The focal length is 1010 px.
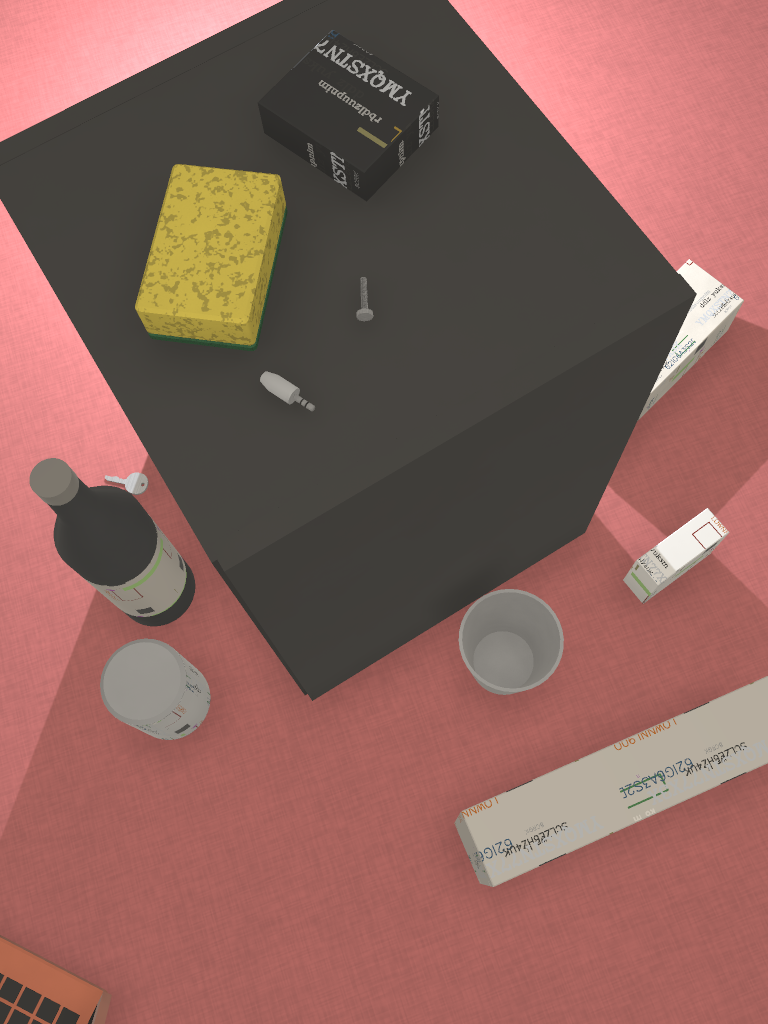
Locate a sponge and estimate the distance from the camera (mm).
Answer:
(213, 257), 568 mm

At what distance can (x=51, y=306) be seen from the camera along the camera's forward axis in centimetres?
111.3

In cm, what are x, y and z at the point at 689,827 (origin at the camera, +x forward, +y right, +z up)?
(90.7, 27.3, -28.2)

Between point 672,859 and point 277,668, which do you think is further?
point 277,668

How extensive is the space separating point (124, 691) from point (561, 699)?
1.302 ft

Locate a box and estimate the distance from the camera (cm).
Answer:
(617, 785), 73.2 cm

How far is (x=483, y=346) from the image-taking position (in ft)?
1.91

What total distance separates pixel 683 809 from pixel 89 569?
561 mm

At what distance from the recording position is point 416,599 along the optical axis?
0.84 m

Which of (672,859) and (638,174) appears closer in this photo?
(672,859)

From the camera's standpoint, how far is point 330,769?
3.072 ft

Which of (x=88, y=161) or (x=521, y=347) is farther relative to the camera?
(x=88, y=161)

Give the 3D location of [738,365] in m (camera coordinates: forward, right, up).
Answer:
(1.056, 0.369, 0.153)

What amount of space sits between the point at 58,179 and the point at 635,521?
624mm

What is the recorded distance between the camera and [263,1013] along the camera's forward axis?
2.857 feet

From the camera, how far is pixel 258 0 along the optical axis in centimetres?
124.6

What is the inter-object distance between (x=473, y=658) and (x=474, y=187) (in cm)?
48.2

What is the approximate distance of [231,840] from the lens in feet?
3.02

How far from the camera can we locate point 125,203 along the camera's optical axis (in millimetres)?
624
